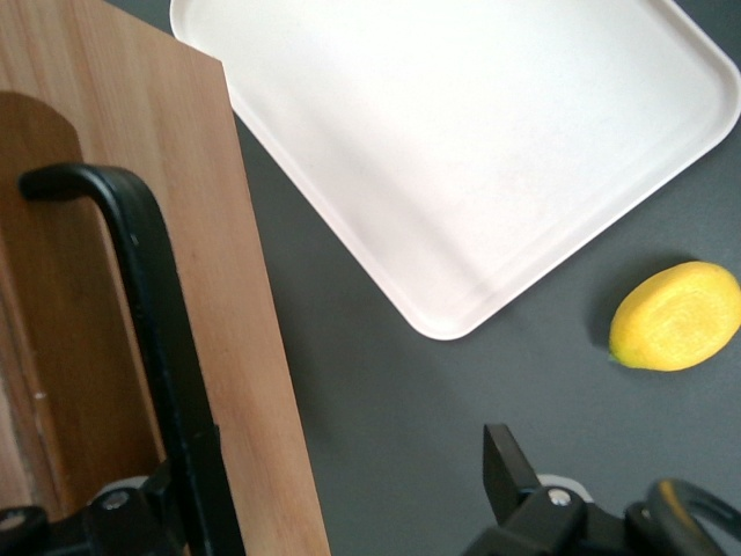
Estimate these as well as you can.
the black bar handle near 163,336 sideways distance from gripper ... left by 43 mm
